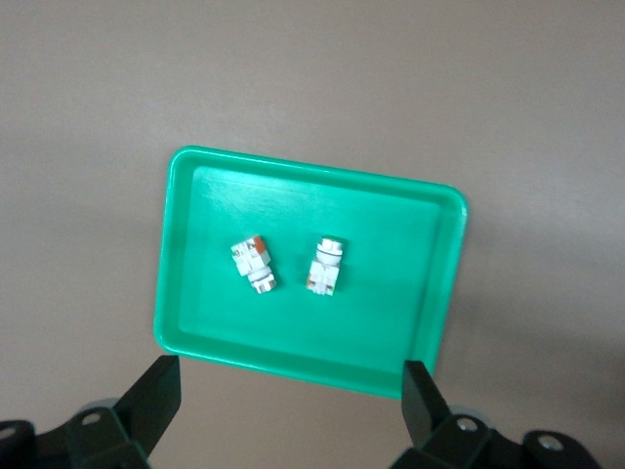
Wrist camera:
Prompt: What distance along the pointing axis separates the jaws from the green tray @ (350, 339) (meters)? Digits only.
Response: 0.295

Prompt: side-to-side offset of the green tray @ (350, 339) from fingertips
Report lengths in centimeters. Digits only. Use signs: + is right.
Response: 5.2

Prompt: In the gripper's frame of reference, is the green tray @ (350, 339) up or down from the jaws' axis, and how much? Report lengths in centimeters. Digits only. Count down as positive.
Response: 8.8

